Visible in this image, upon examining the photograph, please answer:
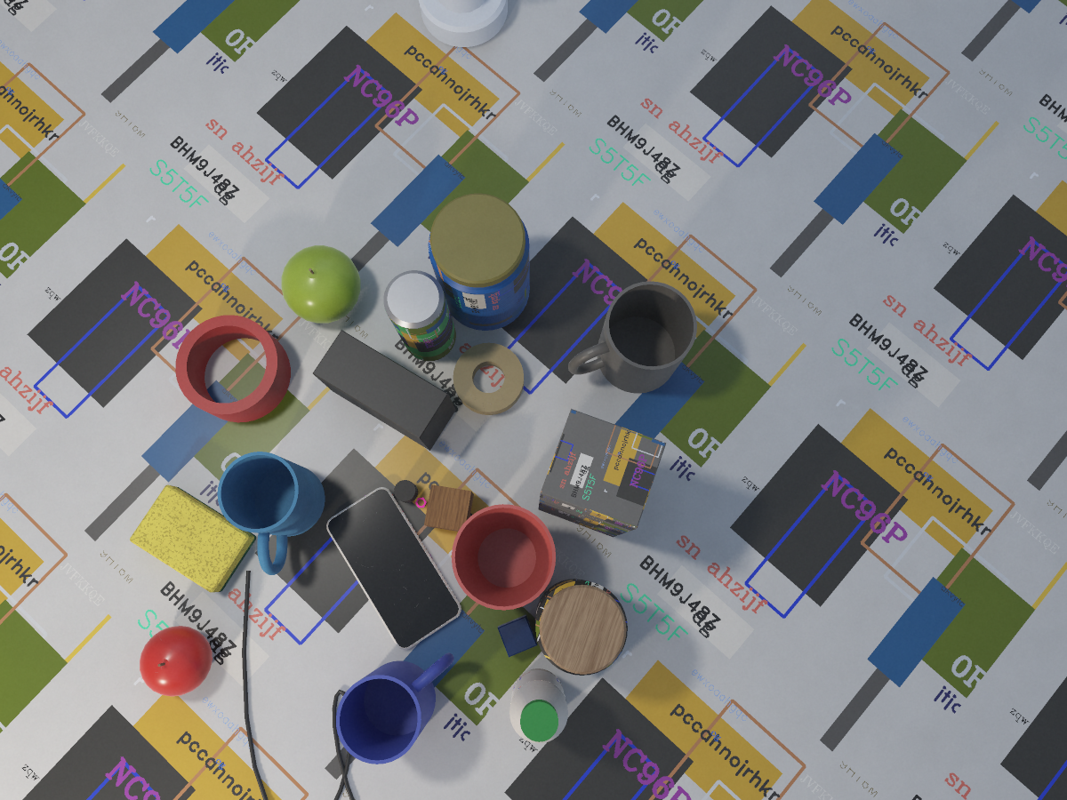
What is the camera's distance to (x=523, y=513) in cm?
77.9

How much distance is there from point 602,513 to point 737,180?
17.52 inches

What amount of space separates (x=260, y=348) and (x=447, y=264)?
10.04 inches

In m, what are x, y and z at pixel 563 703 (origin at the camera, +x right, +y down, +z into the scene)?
(0.025, 0.251, 0.742)

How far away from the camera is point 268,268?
0.925 m

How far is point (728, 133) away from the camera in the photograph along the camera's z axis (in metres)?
0.953

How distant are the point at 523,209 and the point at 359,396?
0.900ft

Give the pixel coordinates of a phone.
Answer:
(393, 568)

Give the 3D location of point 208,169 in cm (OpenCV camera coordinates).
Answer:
(-34.2, -24.3, 94.5)

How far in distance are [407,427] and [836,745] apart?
49.8cm

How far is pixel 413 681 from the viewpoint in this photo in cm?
77.3

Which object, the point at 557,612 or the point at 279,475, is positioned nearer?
the point at 557,612

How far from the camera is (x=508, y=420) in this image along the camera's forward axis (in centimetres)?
89.6

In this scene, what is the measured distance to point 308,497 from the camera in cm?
81.9

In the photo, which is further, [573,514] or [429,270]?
[429,270]

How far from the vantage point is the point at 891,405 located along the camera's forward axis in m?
0.900

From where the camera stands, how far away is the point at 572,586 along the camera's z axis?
0.726 meters

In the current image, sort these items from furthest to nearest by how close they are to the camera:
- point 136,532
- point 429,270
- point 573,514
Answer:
1. point 429,270
2. point 136,532
3. point 573,514

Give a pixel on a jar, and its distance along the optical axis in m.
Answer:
(481,260), 0.770 m
